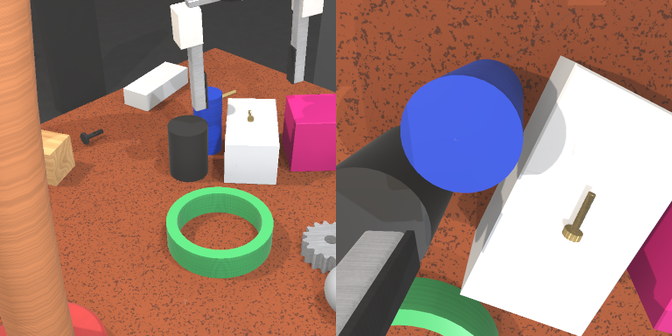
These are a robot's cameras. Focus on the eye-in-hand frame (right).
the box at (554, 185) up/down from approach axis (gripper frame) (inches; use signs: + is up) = 0.2
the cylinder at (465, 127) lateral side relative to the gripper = left
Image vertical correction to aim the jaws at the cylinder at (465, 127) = up
